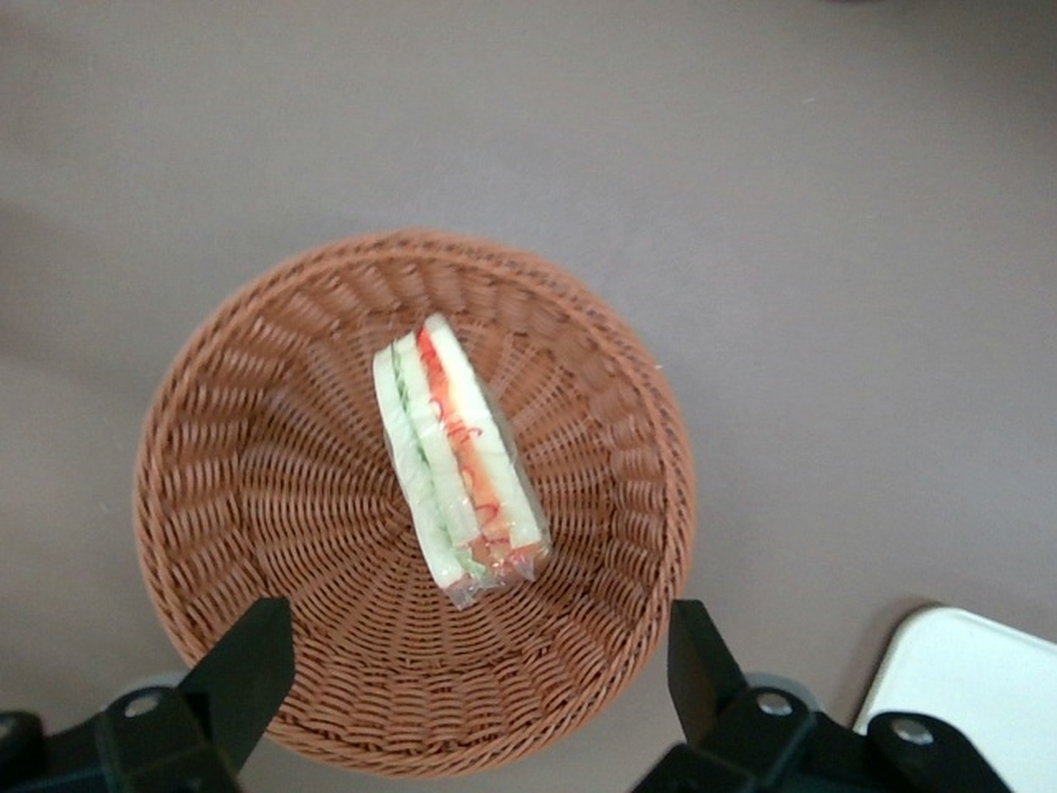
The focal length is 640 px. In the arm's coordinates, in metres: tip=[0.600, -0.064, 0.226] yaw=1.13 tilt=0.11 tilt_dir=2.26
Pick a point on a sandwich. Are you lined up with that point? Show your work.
Sandwich: at (456, 466)
Spot straight below the gripper: (490, 516)
Offset right in the picture: about -0.014 m
Offset up in the picture: about 0.019 m
Picture right, in the arm's axes = (cos(yaw), sin(yaw)) = (cos(1.13), sin(1.13)) = (0.427, 0.904)
Picture up, in the arm's axes = (-sin(yaw), cos(yaw)) = (-0.904, 0.427)
Move = offset right * picture right + offset up * picture up = -0.014 * (0.427, 0.904) + 0.019 * (-0.904, 0.427) = (-0.023, -0.005) m
Target = tip + move = (0.600, -0.064) + (-0.023, -0.005) = (0.577, -0.069) m
Distance to move = sqrt((-0.023)^2 + (-0.005)^2) = 0.024 m
Lined up (within 0.02 m)? 0.024 >= 0.02, so no
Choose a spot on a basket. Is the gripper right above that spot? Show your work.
Basket: at (246, 496)
Spot straight below the gripper: (490, 516)
Offset right in the picture: about -0.143 m
Offset up in the picture: about -0.012 m, ignoring height (the point only appears above the landing spot because of the viewpoint)
Picture right, in the arm's axes = (cos(yaw), sin(yaw)) = (cos(1.13), sin(1.13)) = (0.427, 0.904)
Picture up, in the arm's axes = (-sin(yaw), cos(yaw)) = (-0.904, 0.427)
Move = offset right * picture right + offset up * picture up = -0.143 * (0.427, 0.904) + (-0.012) * (-0.904, 0.427) = (-0.050, -0.134) m
Target = tip + move = (0.600, -0.064) + (-0.050, -0.134) = (0.550, -0.198) m
Distance to move = sqrt((-0.050)^2 + (-0.134)^2) = 0.143 m
Lined up (within 0.02 m)? 0.143 >= 0.02, so no
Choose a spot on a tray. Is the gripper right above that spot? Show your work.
Tray: at (973, 678)
Spot straight below the gripper: (490, 516)
Offset right in the picture: about 0.312 m
Offset up in the picture: about -0.146 m
Picture right, in the arm's axes = (cos(yaw), sin(yaw)) = (cos(1.13), sin(1.13)) = (0.427, 0.904)
Picture up, in the arm's axes = (-sin(yaw), cos(yaw)) = (-0.904, 0.427)
Move = offset right * picture right + offset up * picture up = 0.312 * (0.427, 0.904) + (-0.146) * (-0.904, 0.427) = (0.265, 0.220) m
Target = tip + move = (0.600, -0.064) + (0.265, 0.220) = (0.865, 0.156) m
Distance to move = sqrt(0.265^2 + 0.220^2) = 0.344 m
Lined up (within 0.02 m)? 0.344 >= 0.02, so no
